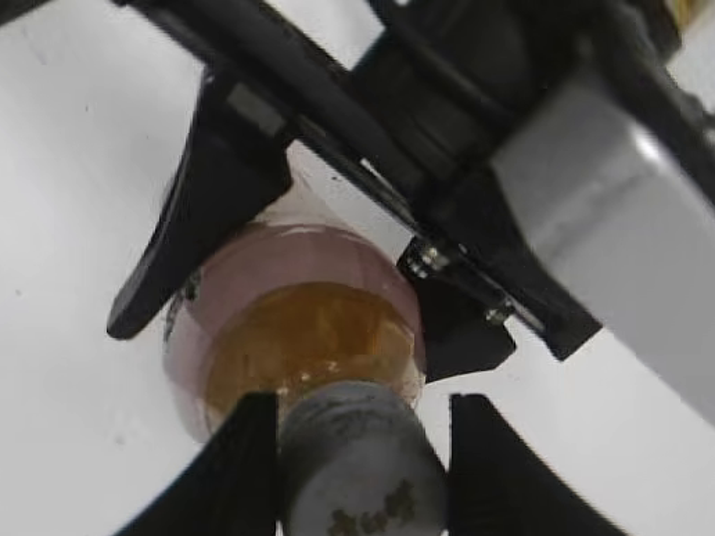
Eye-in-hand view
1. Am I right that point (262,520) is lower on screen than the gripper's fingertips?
Yes.
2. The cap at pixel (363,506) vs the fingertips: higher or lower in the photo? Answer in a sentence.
The cap at pixel (363,506) is lower in the photo.
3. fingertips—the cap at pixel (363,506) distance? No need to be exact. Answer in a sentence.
Distance is 0.01 meters.
